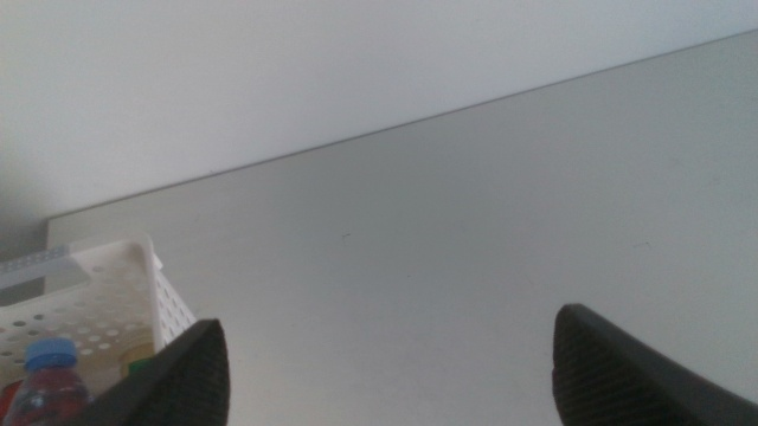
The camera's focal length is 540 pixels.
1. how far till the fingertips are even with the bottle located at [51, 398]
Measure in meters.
0.189 meters in the pointing direction.
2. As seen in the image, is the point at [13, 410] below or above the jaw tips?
The point at [13, 410] appears below the jaw tips in the image.
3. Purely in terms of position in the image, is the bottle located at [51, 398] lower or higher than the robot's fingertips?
In the image, the bottle located at [51, 398] appears lower than the robot's fingertips.
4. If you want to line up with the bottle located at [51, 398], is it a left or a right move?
Looks like left.
